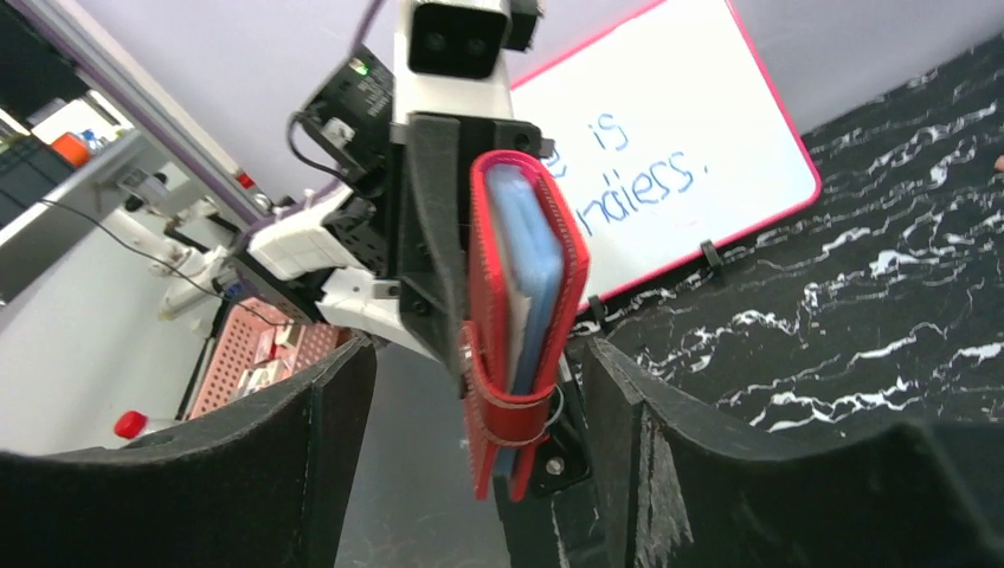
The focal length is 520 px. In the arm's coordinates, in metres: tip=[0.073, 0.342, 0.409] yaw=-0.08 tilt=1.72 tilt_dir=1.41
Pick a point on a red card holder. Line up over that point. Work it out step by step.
Red card holder: pixel (503, 417)
Spot straight below the gripper: (482, 357)
Error right in the image ≈ 0.002 m
Error up in the image ≈ -0.015 m
Image right, in the arm's axes = (cos(yaw), sin(yaw)) = (cos(-0.08), sin(-0.08)) = (0.997, -0.080)
Image up, in the arm's axes = (-sin(yaw), cos(yaw)) = (0.080, 0.997)
Move = error right · image right + error up · image up = 0.002 · (0.997, -0.080) + (-0.015) · (0.080, 0.997) = (0.001, -0.015) m
Target = tip + move = (0.073, 0.342) + (0.001, -0.015) = (0.074, 0.327) m
Length of the move = √(0.001² + (-0.015)²) = 0.015 m
Lined up before moving (within 0.02 m)? 0.015 < 0.02, so yes
